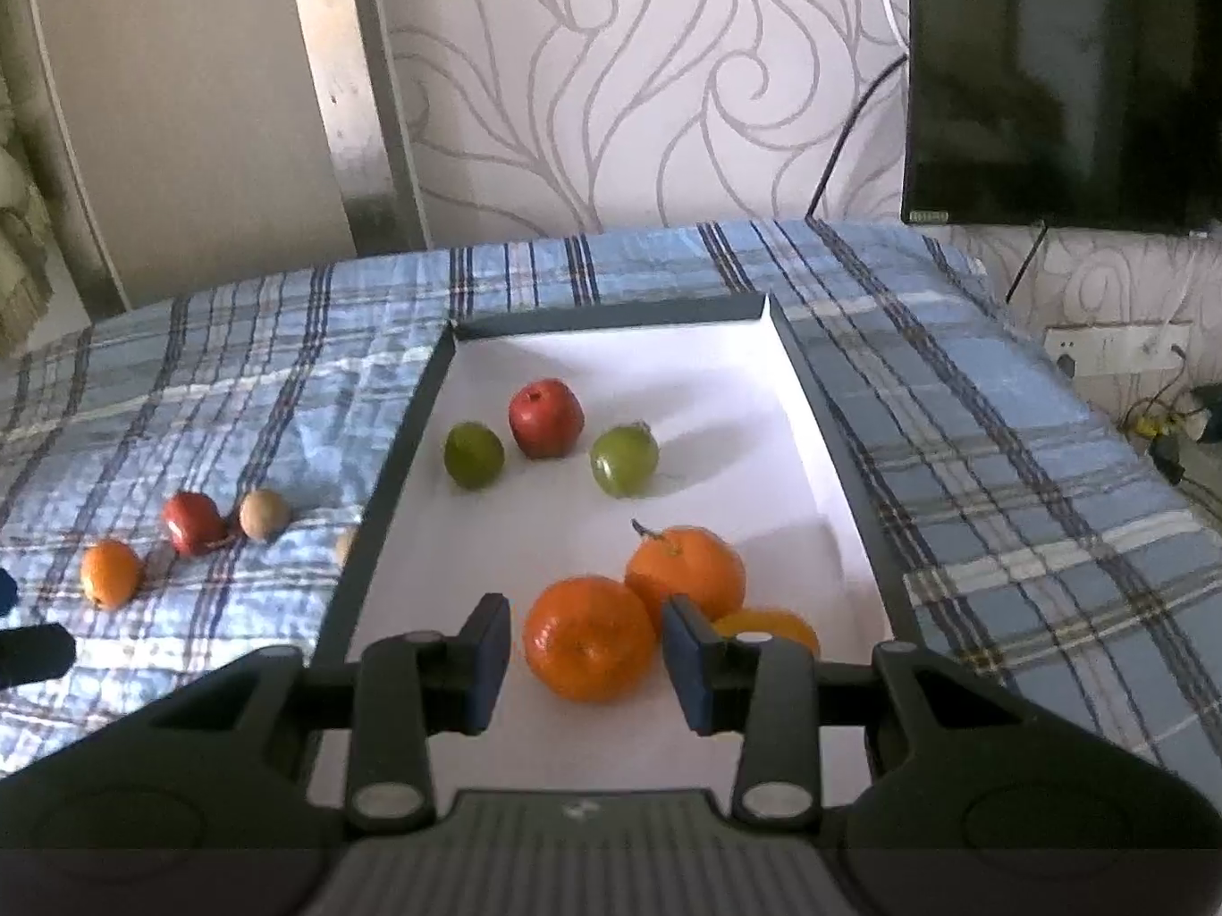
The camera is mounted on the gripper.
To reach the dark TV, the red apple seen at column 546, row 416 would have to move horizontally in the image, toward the right.
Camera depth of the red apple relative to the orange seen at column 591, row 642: farther.
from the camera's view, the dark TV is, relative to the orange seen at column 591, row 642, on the right.
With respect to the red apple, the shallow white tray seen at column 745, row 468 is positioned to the right in the frame.
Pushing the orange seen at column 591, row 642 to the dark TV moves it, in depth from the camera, farther
